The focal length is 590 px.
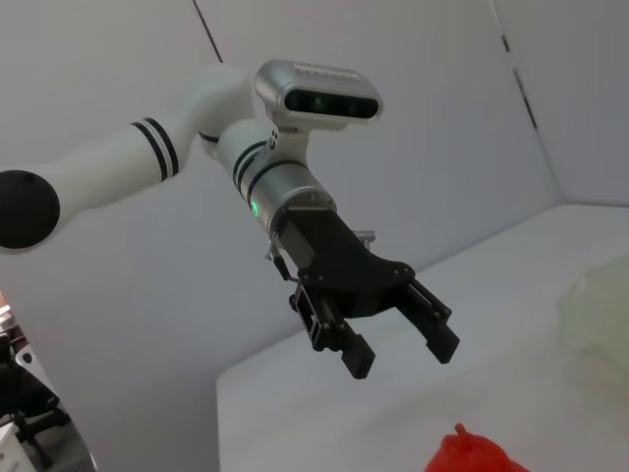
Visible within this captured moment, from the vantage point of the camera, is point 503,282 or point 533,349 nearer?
point 533,349

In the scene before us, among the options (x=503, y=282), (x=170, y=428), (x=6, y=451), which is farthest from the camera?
(x=6, y=451)

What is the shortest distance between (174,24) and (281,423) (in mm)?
549

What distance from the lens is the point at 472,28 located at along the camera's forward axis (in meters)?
0.90

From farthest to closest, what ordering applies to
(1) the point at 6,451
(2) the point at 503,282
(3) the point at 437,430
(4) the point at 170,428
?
(1) the point at 6,451
(4) the point at 170,428
(2) the point at 503,282
(3) the point at 437,430

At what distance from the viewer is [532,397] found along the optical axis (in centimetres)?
48.4

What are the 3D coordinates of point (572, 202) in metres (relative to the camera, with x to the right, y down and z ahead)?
(0.393, -0.055, 0.939)

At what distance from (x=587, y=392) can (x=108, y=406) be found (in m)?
0.66

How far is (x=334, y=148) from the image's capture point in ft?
2.91

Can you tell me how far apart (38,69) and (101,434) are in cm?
51.2

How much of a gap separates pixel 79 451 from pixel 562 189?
119.01 inches

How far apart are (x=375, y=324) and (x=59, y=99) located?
0.52 m

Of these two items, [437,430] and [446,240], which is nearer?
[437,430]

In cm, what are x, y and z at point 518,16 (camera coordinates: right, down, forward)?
(28.1, -31.5, 85.5)

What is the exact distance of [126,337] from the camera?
85.6cm

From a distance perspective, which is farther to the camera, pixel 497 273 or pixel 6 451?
pixel 6 451

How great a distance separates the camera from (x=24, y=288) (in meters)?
0.82

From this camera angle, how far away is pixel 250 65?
0.85 meters

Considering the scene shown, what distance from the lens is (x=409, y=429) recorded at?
0.52 metres

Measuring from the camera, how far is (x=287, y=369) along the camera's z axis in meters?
0.78

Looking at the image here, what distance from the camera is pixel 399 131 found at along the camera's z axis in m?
0.90

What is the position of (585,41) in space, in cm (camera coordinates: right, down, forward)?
(33.0, -24.4, 75.2)

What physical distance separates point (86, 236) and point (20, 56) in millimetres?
250
